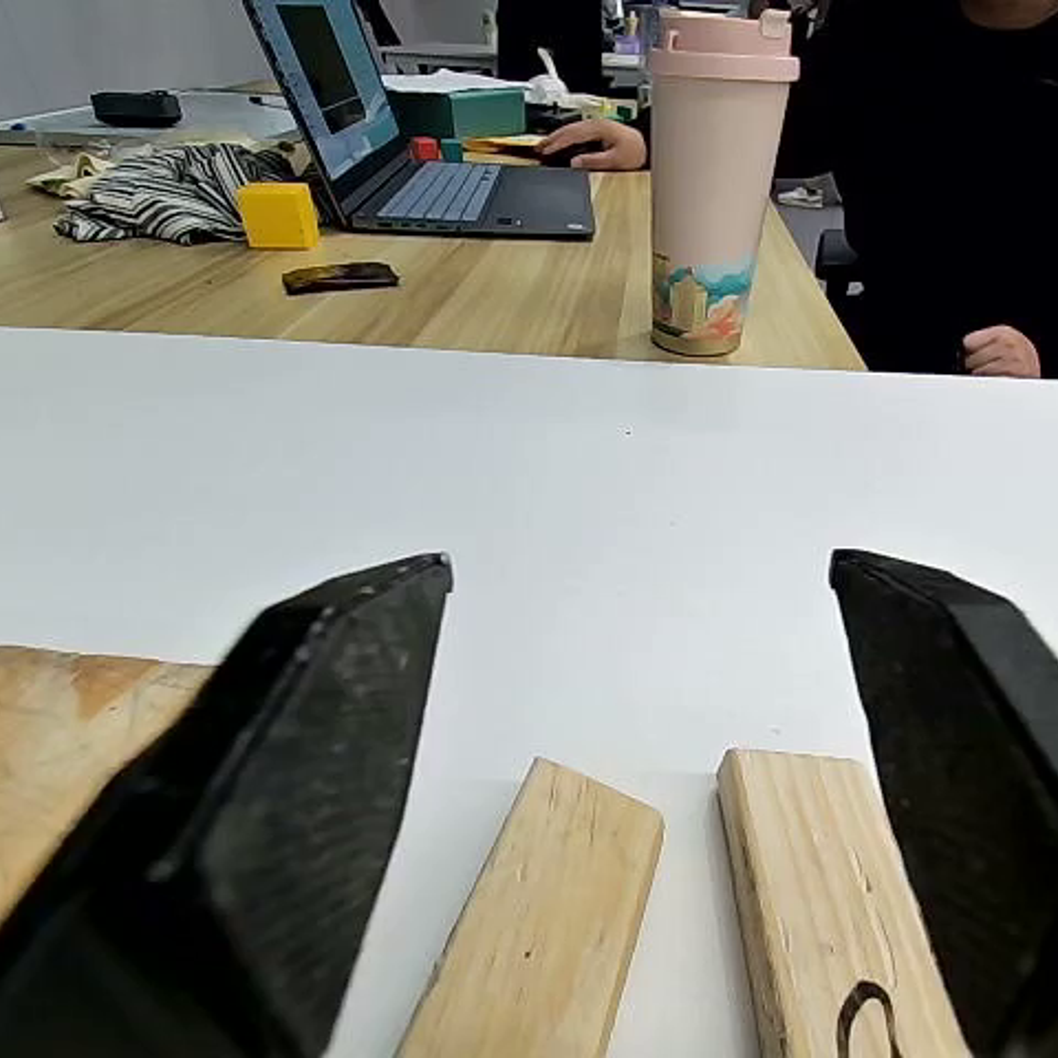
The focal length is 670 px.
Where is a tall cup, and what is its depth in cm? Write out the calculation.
Position in the image: (717, 175)
Opposite edges: (651, 184), (772, 184)
Apparent size = 772 - 651 = 121 px
True size ≈ 7.4 cm
Depth = focal length × true size / apparent size = 670 × 7.4 / 121 = 41.0 cm
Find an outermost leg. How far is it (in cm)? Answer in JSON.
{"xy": [827, 891], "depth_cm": 15.2}
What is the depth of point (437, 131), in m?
1.02
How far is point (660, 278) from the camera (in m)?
0.45
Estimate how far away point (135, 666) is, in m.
0.18
